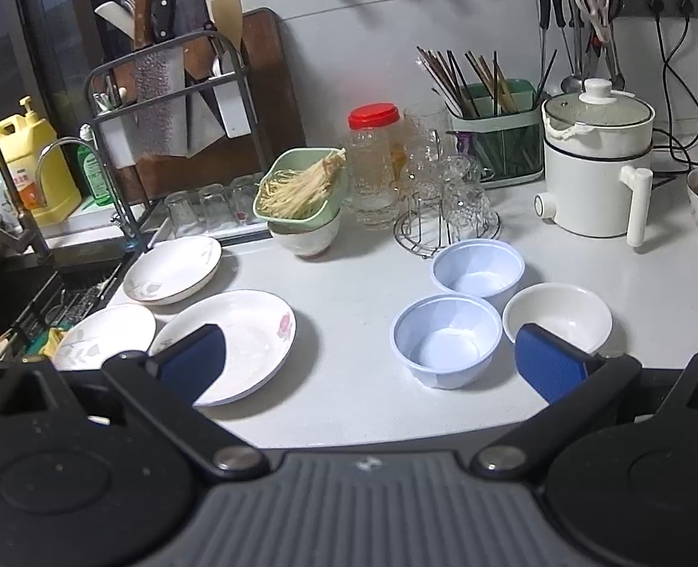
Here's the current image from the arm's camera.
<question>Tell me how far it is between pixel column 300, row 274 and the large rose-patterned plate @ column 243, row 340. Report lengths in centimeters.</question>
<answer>15.6 cm</answer>
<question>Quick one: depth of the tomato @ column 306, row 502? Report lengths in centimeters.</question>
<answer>This image doesn't seem to have a tomato in it.</answer>
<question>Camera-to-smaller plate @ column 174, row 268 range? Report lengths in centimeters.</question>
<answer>75.5 cm</answer>
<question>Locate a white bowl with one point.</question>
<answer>column 557, row 316</answer>
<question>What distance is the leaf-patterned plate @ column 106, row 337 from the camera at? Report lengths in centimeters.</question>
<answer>62.6 cm</answer>
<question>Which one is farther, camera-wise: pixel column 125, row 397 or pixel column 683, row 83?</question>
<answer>pixel column 683, row 83</answer>
